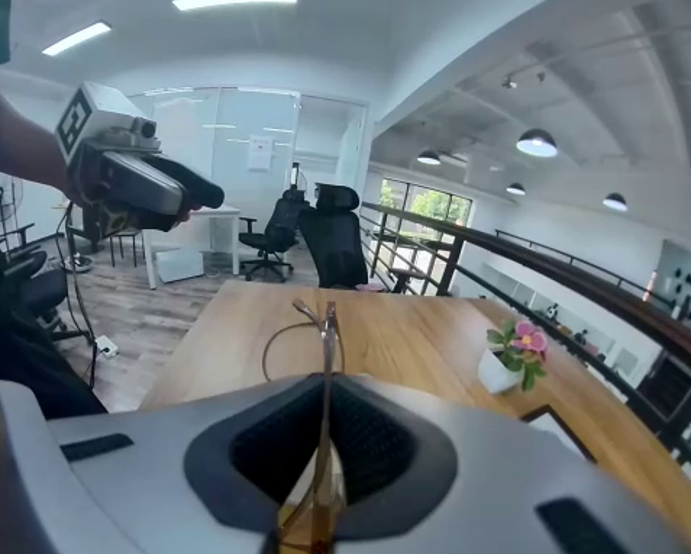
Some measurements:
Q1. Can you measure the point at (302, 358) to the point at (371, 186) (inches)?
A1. Close to 211.2 inches.

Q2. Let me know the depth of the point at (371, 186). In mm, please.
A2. About 5131 millimeters from the camera.

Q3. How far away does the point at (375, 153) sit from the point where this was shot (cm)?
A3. 479.7 centimeters.

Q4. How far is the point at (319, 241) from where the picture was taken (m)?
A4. About 1.254 meters.

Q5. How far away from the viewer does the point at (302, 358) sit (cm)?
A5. Depth: 37.3 centimeters.

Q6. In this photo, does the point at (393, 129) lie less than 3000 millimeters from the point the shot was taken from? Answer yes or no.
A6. no

